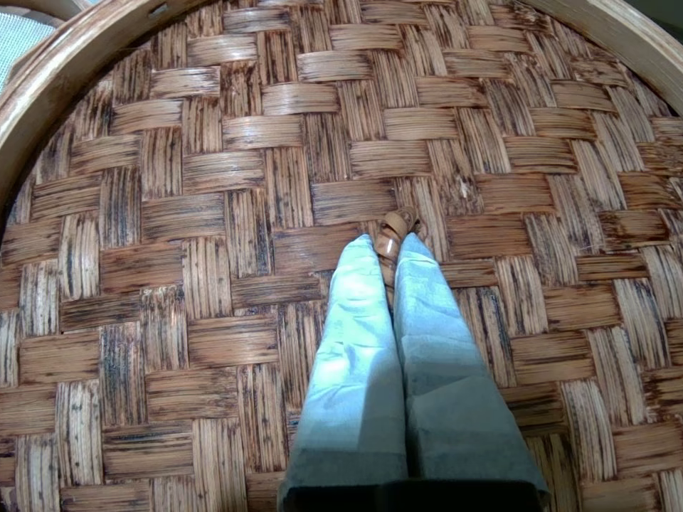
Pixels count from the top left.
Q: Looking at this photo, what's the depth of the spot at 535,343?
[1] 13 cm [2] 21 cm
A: 1
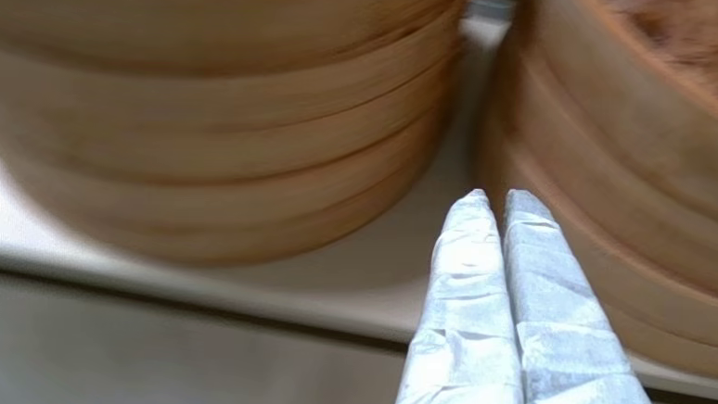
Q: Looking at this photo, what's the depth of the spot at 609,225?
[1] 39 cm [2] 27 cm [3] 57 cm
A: 2
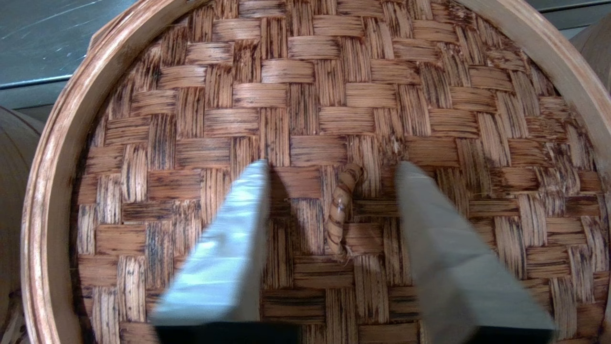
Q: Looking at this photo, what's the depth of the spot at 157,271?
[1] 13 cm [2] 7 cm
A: 1
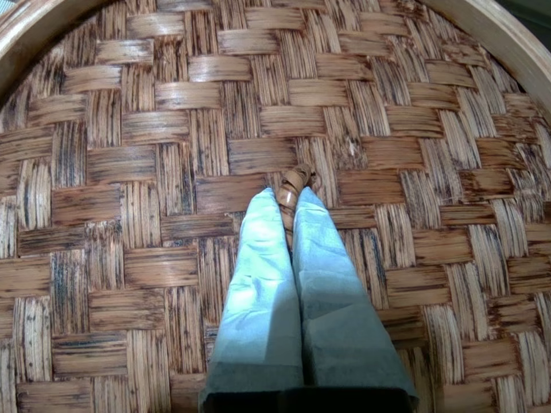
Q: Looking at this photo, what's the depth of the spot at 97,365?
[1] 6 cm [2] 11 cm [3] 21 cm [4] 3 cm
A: 2
